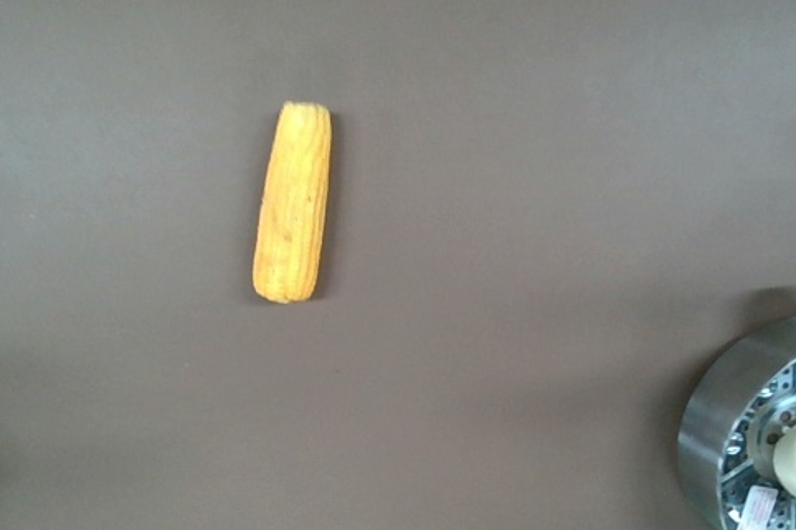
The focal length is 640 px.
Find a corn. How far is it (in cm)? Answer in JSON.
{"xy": [299, 160], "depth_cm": 48.5}
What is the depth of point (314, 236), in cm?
50.4
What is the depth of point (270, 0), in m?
0.498
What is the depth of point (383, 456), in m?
0.586
